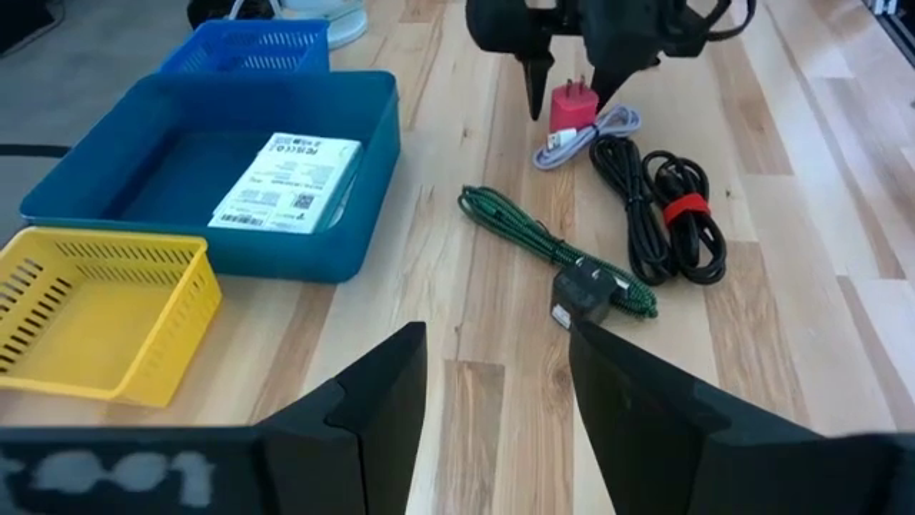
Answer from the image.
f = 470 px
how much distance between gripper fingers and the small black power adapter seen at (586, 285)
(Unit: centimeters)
18.8 cm
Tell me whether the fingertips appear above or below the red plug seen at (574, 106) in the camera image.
below
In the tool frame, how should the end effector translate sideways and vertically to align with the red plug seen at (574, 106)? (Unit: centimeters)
right 8.6 cm and up 4.5 cm
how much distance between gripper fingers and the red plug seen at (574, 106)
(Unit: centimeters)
33.6 cm
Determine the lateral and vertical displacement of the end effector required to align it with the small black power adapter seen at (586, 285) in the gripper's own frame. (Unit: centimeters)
right 6.7 cm and down 5.5 cm
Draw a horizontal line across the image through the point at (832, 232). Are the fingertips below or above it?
below
